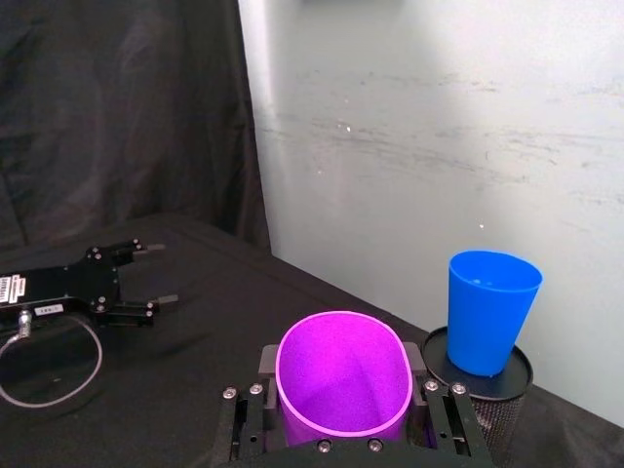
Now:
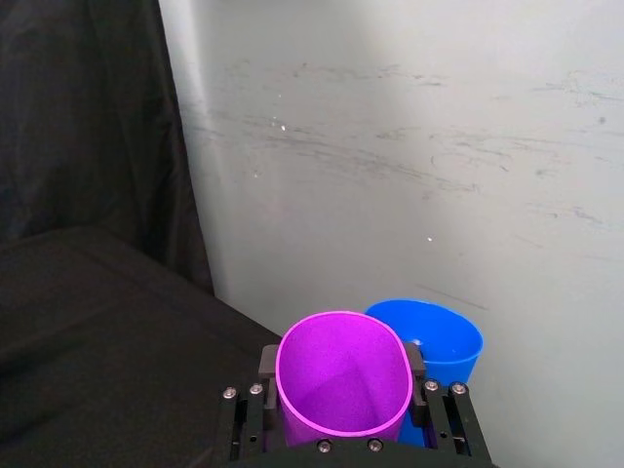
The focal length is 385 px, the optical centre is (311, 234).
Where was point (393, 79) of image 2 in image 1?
[452, 85]
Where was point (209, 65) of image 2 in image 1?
[280, 74]
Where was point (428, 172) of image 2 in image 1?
[482, 166]
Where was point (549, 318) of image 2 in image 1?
[592, 295]
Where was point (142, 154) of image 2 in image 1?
[222, 152]
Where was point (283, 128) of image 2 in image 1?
[348, 129]
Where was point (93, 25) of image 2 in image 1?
[190, 42]
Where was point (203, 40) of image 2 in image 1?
[276, 52]
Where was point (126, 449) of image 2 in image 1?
[255, 367]
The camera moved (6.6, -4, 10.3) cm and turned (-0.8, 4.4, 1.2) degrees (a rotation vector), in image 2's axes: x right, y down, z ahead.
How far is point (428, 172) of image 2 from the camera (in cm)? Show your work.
Same point in image 1: (482, 166)
Lens distortion: small
With the camera's turn undone = (482, 166) rotated by (0.8, -4.4, -1.2) degrees = (447, 159)
Parallax in x = 447 - 428 = 19 px
Pixels from centre = 447 - 311 = 136 px
Depth = (focal length * move right - pixels from centre * move ahead) / parallax = (385 * 6.6 - 136 * 10.3) / 19 = (2541 - 1400.8) / 19 = 1140.2 / 19 = 60.0 cm
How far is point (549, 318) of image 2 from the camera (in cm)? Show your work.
Same point in image 1: (592, 295)
Lens distortion: small
With the camera's turn undone = (592, 295) rotated by (0.8, -4.4, -1.2) degrees = (550, 281)
Parallax in y = 281 - 318 = -37 px
Pixels from centre = 281 - 234 = 47 px
Depth = (focal length * move down - pixels from centre * move ahead) / parallax = (385 * (-4) - 47 * 10.3) / (-37) = (-1540 - 484.1) / (-37) = -2024.1 / (-37) = 54.7 cm
